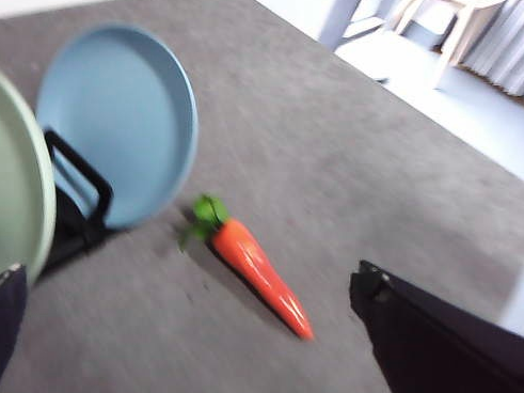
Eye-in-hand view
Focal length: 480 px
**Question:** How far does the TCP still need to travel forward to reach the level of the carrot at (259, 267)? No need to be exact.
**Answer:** around 33 cm

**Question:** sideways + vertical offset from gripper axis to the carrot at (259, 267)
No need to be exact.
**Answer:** right: 7 cm and down: 19 cm

